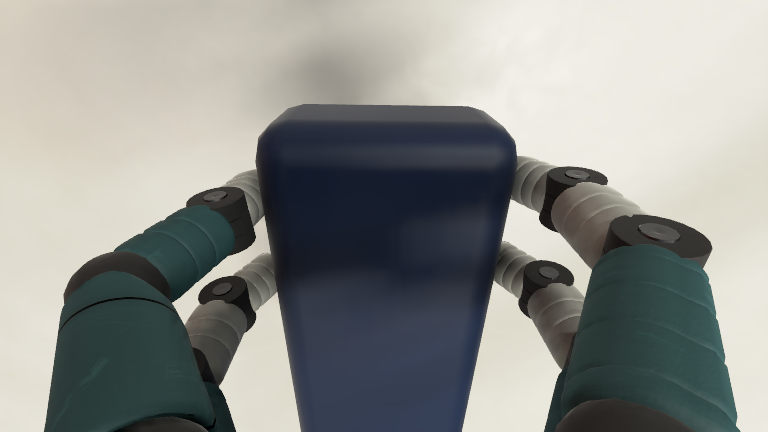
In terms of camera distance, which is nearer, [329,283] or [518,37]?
[329,283]

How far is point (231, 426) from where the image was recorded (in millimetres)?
86

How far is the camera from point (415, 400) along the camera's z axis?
0.154 m

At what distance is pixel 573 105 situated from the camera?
0.262 m

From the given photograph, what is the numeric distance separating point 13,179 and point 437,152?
37.1 centimetres

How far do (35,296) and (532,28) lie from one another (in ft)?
1.661

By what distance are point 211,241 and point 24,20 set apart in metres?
0.278

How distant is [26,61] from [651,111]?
0.459 metres

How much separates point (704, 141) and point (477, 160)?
0.291 metres

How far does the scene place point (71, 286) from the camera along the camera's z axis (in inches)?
2.75

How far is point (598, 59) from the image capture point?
24.7 cm

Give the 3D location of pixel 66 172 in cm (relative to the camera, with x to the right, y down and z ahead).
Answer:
(-26.0, -3.6, 28.3)

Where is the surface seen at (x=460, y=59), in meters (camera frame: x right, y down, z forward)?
(0.055, -0.112, 0.246)

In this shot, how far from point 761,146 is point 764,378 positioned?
323mm

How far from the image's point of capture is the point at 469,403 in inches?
16.94

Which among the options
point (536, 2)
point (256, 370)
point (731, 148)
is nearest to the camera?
point (536, 2)

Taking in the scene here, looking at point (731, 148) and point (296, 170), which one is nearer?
point (296, 170)

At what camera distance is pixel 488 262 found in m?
0.120

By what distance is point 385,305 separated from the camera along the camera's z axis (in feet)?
0.418

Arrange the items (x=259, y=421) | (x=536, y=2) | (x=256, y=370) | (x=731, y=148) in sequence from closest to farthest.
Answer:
(x=536, y=2) < (x=731, y=148) < (x=256, y=370) < (x=259, y=421)

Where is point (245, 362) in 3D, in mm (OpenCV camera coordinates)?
(-157, 166, 391)

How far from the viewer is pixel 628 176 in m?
0.290

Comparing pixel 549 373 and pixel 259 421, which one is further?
pixel 259 421
